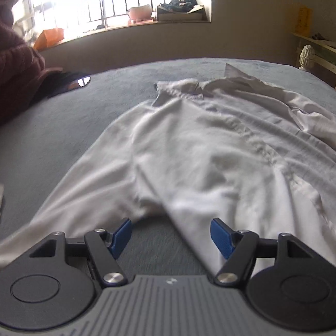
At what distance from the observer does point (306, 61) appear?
689 millimetres

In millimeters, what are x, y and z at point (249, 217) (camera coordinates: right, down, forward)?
(88, 52, 187)

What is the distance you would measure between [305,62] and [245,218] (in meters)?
1.030

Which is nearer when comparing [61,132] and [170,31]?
[61,132]

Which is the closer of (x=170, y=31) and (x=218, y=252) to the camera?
(x=218, y=252)

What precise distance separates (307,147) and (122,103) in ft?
1.215

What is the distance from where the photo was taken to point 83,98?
435 millimetres

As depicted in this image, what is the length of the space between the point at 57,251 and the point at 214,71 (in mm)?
592

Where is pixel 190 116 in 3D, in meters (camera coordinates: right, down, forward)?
(0.040, -0.090, 0.326)

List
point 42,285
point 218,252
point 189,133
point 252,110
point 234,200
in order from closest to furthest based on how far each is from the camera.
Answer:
point 42,285 → point 218,252 → point 234,200 → point 189,133 → point 252,110

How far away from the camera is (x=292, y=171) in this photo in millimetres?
231

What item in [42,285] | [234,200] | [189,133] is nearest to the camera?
[42,285]

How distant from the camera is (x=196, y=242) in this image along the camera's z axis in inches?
6.61

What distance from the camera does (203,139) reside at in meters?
0.280

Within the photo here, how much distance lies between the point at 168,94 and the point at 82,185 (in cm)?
26.2

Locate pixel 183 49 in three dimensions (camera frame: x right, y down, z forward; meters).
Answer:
(0.110, -0.852, 1.178)

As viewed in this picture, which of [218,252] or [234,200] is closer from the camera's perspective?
[218,252]

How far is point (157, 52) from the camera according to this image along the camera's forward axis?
3.843 ft

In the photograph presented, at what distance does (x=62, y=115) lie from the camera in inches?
15.07

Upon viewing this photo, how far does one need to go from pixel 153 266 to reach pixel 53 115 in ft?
1.355

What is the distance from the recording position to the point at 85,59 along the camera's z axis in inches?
43.97

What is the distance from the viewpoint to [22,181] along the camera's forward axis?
0.245m

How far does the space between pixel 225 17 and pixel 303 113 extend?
1236 millimetres
